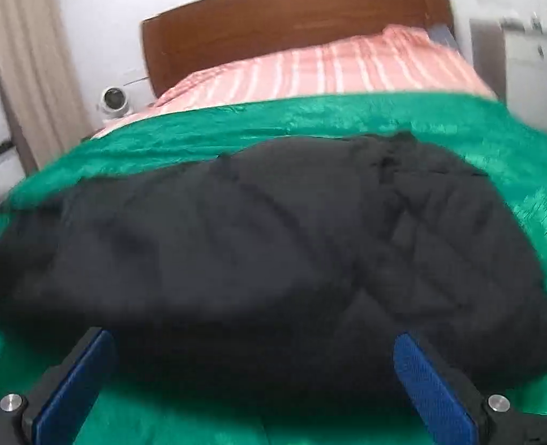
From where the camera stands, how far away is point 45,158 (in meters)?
2.00

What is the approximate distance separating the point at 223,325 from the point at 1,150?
2570mm

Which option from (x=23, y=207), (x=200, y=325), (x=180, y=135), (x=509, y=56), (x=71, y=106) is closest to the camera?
(x=200, y=325)

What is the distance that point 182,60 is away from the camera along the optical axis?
188.6 centimetres

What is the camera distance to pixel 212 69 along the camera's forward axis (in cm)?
176.0

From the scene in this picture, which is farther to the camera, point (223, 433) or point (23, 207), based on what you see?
point (23, 207)

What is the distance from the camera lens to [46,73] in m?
1.92

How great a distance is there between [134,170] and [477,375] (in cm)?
72.5

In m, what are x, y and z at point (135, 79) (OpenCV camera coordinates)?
(-1.006, -1.068, 2.134)

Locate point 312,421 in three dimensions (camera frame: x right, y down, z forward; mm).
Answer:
(27, 127, 184)

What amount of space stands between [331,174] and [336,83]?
1.23 metres

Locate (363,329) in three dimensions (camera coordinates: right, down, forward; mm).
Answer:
(43, 50, 148)

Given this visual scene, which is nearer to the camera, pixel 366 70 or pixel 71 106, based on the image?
pixel 366 70

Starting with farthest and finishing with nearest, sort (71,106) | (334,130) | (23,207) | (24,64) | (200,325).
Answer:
1. (71,106)
2. (24,64)
3. (334,130)
4. (23,207)
5. (200,325)

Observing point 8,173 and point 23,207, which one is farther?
point 8,173

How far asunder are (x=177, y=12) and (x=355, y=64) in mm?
1215

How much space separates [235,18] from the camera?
1703 mm

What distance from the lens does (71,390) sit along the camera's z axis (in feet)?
0.23

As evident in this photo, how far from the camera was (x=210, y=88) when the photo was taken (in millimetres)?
1493

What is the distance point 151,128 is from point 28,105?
1.66 metres

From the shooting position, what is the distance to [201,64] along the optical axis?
6.126ft

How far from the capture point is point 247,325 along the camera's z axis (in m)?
0.16

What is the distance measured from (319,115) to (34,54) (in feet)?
7.74
